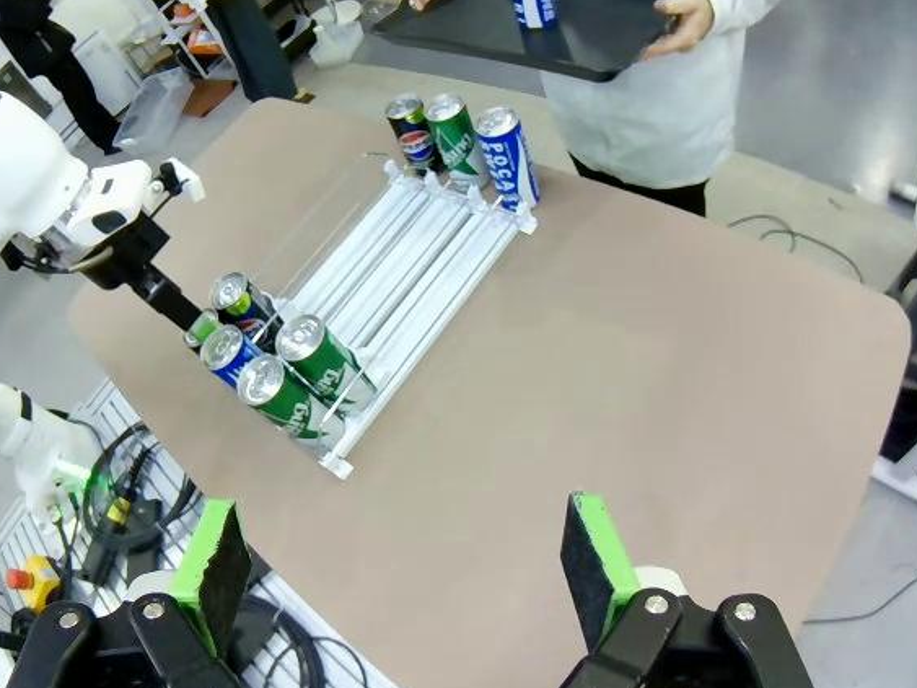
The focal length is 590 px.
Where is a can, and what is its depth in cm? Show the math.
Pixel: (499, 127)
Edges: (487, 164), (528, 153)
Size in the image = √((528 - 487)² + (164 - 153)²) = 42 px
Real size ≈ 4.9 cm
Depth = focal length × real size / size in the image = 590 × 4.9 / 42 = 68.8 cm
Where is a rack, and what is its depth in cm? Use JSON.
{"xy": [396, 268], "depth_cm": 74.1}
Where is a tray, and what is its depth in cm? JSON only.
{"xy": [609, 22], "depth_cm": 59.6}
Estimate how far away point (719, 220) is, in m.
1.655
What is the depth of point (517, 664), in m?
0.455
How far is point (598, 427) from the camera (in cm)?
55.0
